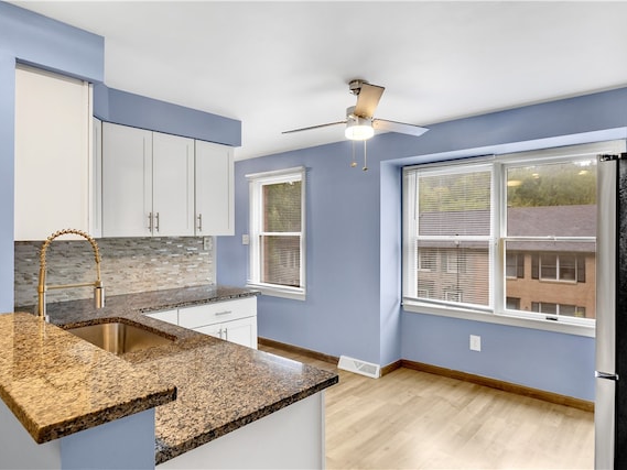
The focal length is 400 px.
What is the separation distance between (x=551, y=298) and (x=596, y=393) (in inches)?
67.7

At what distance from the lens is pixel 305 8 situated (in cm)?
174

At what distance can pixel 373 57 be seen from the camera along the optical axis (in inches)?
87.3

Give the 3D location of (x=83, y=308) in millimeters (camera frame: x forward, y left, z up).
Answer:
(2548, 1476, -473)

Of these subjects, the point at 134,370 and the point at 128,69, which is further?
the point at 128,69

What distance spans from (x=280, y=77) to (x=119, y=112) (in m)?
1.17

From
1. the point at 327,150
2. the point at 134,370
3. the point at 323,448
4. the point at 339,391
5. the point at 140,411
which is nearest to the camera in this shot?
the point at 140,411

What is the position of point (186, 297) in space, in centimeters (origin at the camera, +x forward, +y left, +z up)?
(298, 95, -47)

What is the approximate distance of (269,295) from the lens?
4952 millimetres

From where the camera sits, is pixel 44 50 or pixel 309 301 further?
pixel 309 301

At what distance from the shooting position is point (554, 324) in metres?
3.24

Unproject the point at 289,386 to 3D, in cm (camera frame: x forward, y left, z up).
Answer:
(125, 8, -48)

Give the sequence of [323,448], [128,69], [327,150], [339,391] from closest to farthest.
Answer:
[323,448], [128,69], [339,391], [327,150]

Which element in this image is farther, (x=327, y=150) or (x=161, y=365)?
(x=327, y=150)

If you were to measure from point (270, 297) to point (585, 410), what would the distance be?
326cm

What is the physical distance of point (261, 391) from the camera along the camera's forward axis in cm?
121

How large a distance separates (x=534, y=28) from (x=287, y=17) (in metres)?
1.18

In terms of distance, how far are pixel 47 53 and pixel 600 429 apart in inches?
119

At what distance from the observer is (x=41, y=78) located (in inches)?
73.6

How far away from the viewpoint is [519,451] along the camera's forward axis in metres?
2.56

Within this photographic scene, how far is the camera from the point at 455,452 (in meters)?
2.54

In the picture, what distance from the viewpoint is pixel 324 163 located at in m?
4.36

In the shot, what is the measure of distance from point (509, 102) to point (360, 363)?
2.67 metres
